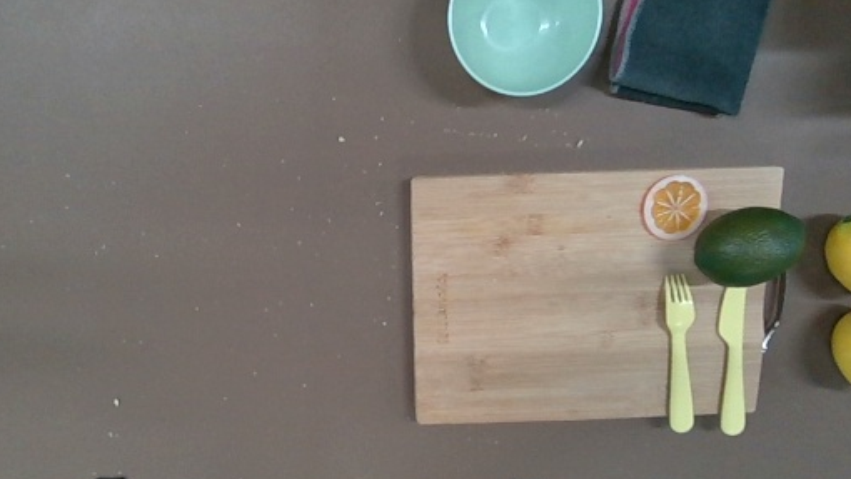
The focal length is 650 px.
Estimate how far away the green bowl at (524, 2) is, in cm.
50.1
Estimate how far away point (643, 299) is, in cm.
58.6
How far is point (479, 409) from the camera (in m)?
0.616
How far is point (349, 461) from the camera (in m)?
0.646
